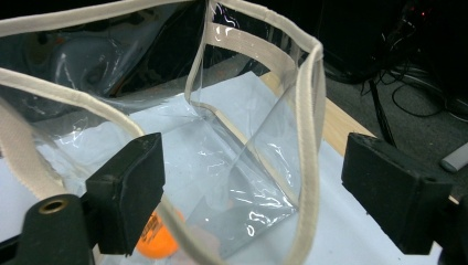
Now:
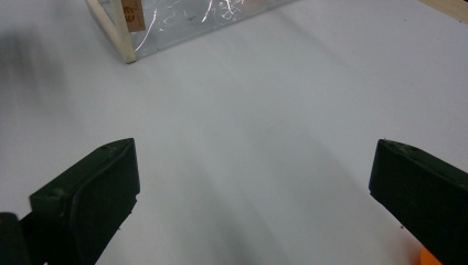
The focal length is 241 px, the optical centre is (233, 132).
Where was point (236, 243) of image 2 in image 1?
out of view
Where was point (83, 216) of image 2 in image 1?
on the gripper
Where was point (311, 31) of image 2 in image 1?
out of view
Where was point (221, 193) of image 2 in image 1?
out of view
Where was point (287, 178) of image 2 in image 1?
out of view
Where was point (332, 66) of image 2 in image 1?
out of view
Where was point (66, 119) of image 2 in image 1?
out of view
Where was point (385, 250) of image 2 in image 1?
out of view
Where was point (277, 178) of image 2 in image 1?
out of view
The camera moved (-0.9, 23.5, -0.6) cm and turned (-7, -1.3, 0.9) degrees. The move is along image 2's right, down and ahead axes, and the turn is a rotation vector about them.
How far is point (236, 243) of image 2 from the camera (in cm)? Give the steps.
In image 1: out of view, so can't triangulate
Estimated depth ≈ 14.8 cm
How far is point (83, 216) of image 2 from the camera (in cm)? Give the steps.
In image 1: it moves with the camera, so can't triangulate
Estimated depth ≈ 5.7 cm
